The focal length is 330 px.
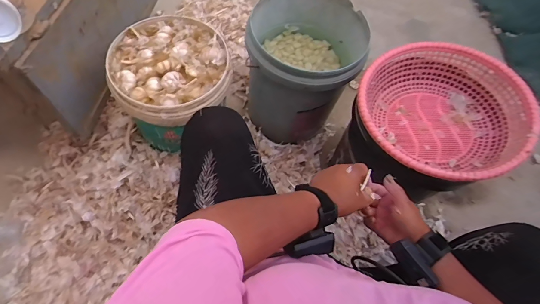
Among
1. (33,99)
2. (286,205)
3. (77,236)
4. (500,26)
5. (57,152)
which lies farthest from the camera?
(500,26)

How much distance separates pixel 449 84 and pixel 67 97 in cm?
89.8

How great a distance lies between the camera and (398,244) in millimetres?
479

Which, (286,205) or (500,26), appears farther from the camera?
(500,26)

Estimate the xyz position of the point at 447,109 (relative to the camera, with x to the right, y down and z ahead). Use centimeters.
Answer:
(40.4, -9.9, 78.2)

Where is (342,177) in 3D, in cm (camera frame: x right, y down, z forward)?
(10.1, 3.6, 47.8)

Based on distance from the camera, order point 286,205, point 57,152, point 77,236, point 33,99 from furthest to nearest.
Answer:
point 57,152 → point 77,236 → point 33,99 → point 286,205

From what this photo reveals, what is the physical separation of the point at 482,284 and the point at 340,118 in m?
0.713

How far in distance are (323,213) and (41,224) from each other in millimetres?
789

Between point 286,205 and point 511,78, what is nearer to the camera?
point 286,205

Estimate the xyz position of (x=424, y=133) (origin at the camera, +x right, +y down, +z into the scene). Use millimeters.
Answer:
(343, -41, 762)

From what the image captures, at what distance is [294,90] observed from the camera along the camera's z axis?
812mm

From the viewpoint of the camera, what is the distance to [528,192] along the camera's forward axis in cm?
106.0

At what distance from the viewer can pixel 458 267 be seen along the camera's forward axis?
0.483m

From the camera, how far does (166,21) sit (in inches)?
33.12

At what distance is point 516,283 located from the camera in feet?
1.581

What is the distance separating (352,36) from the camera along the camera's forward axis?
34.95 inches

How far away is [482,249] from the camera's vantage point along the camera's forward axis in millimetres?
527

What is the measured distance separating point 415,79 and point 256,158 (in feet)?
1.608

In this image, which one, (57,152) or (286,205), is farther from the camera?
(57,152)

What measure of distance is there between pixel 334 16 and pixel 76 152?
33.40 inches

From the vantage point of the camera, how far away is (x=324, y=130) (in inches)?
44.07

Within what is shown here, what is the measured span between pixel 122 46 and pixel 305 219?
2.105 ft
